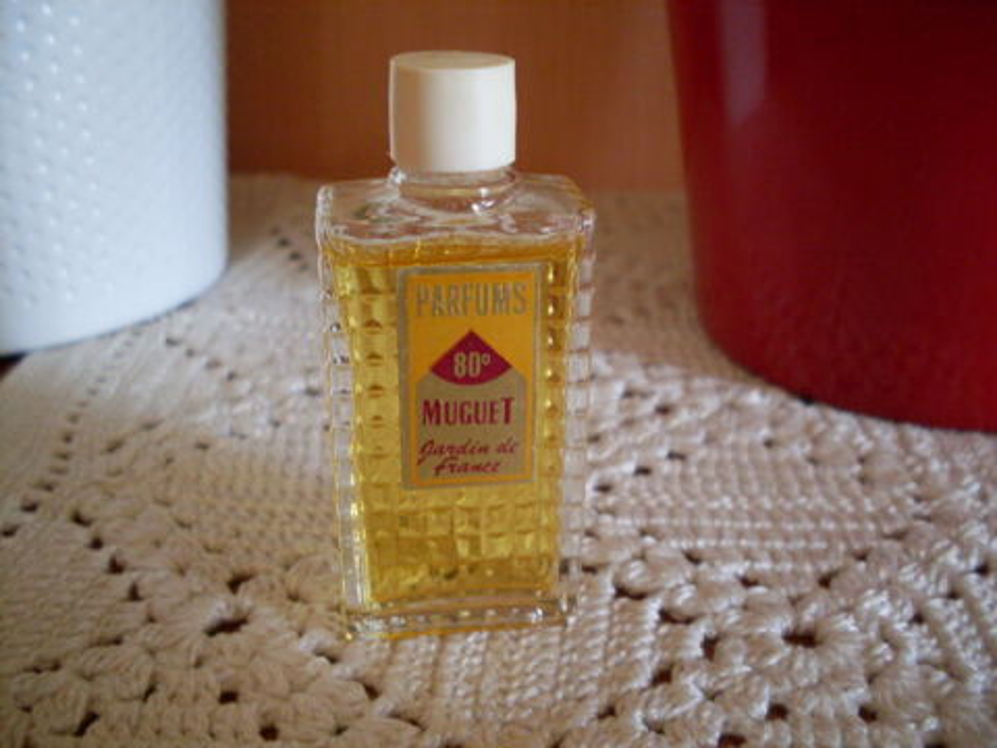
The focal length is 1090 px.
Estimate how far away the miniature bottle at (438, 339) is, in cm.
13.8
